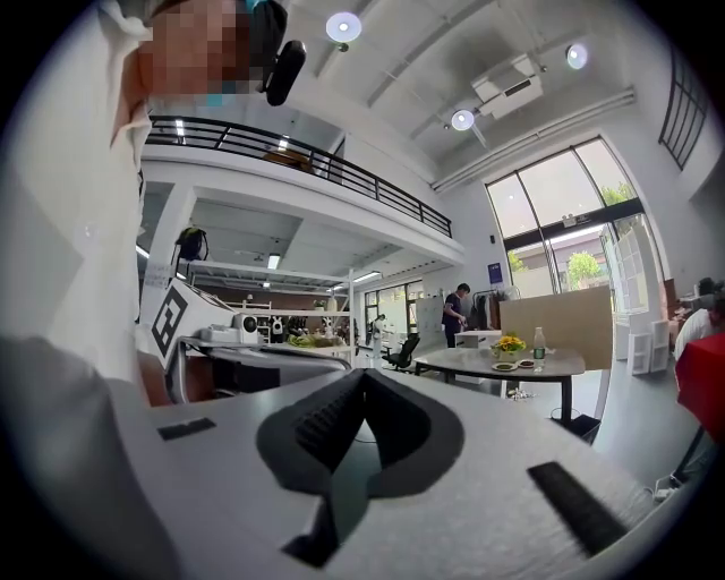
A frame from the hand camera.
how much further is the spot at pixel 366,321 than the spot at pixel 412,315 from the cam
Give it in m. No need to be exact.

1.2

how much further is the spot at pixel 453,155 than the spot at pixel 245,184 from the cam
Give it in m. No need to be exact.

2.7

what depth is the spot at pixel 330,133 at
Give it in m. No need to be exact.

3.6

